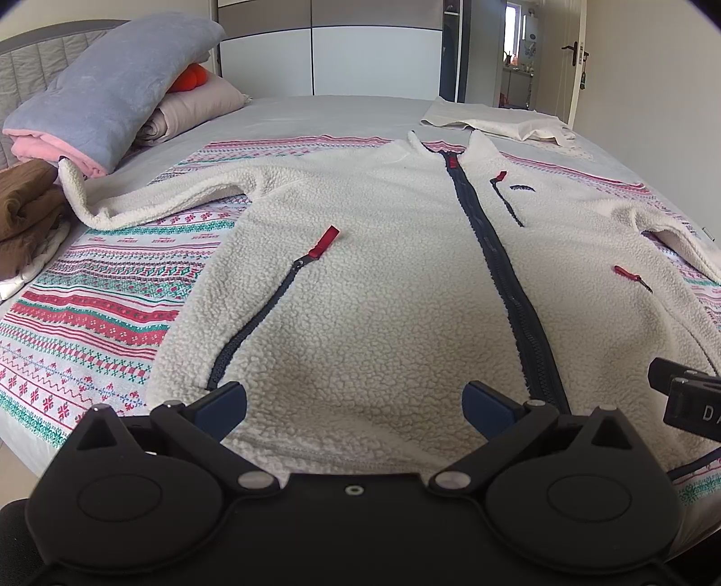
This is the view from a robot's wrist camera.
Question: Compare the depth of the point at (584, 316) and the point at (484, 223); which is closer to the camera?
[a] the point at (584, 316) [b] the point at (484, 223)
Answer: a

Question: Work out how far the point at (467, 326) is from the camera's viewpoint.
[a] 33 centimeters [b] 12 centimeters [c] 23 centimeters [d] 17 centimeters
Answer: c

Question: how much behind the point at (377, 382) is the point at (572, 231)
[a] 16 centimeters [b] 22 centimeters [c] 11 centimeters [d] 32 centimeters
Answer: a

